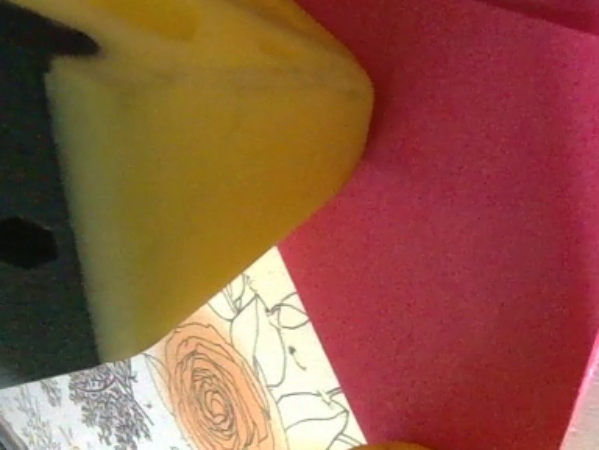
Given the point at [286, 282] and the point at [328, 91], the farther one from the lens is the point at [286, 282].
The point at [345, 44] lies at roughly three inches from the camera.
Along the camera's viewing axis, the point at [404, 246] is three inches out.
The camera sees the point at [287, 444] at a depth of five inches.
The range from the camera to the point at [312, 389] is four inches.
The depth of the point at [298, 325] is four inches.
